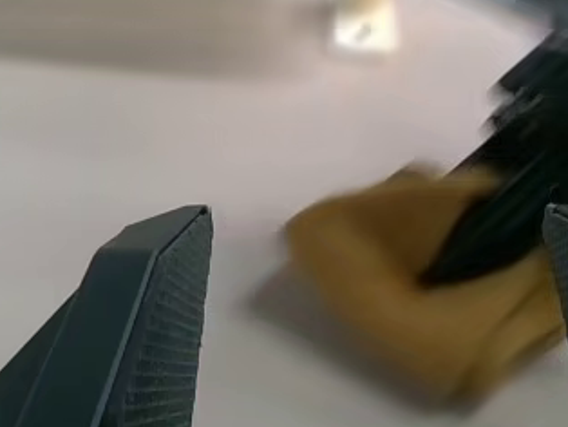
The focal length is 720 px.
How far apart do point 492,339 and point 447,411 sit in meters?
0.026

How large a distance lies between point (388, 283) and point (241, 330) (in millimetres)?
49

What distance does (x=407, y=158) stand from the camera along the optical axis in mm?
318

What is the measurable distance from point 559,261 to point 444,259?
132 mm

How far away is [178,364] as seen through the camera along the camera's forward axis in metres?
0.082

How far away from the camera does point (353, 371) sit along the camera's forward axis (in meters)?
0.210

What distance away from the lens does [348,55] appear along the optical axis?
1.378 feet

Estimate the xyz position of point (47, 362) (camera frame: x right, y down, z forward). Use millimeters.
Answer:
(-22, 14, 67)

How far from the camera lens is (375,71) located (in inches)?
15.86

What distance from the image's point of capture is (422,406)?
0.659ft

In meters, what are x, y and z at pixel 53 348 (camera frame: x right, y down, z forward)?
(-0.022, 0.013, 0.069)

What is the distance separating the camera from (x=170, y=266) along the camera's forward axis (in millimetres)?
82

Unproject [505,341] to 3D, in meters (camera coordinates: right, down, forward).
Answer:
(0.066, 0.038, 0.212)

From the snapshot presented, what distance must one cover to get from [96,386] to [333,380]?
5.89 inches

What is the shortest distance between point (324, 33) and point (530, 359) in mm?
283

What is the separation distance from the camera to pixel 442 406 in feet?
0.660

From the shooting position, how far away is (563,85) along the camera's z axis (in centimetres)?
21.0

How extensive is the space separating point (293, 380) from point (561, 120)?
0.372 feet
